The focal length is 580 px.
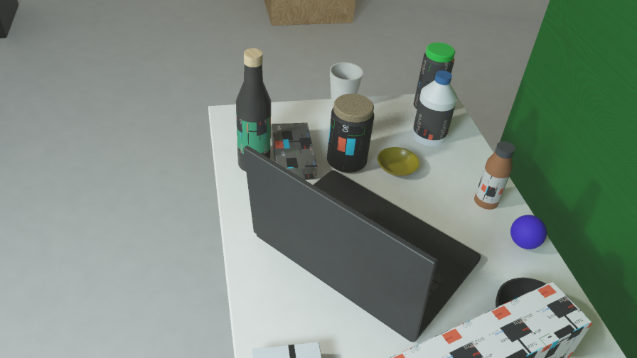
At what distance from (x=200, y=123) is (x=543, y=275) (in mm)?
1848

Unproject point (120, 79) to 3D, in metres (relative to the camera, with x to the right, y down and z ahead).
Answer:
(-0.922, -0.465, 2.721)

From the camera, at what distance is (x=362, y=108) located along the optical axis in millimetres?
1013

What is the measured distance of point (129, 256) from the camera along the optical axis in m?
1.956

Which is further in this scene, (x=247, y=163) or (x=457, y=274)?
(x=457, y=274)

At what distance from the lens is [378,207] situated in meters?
1.004

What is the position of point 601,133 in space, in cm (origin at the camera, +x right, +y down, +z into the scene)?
(52.9, -8.6, 109.4)

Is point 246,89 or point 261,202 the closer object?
point 261,202

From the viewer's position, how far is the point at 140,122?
2491 mm

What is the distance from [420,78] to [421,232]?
37.8 centimetres

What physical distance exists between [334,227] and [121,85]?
2.178 meters

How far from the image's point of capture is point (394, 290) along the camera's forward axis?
0.770 metres

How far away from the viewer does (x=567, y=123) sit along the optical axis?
119.1 centimetres

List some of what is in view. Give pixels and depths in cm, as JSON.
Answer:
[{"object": "bowl", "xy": [398, 161], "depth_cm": 111.2}, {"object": "laptop", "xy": [357, 243], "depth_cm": 76.1}, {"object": "bottle", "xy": [495, 176], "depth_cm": 98.7}]

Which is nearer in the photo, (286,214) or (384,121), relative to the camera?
(286,214)

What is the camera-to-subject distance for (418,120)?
3.753 ft

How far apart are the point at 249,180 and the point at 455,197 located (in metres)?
0.402

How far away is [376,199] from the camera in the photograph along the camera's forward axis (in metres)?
1.020
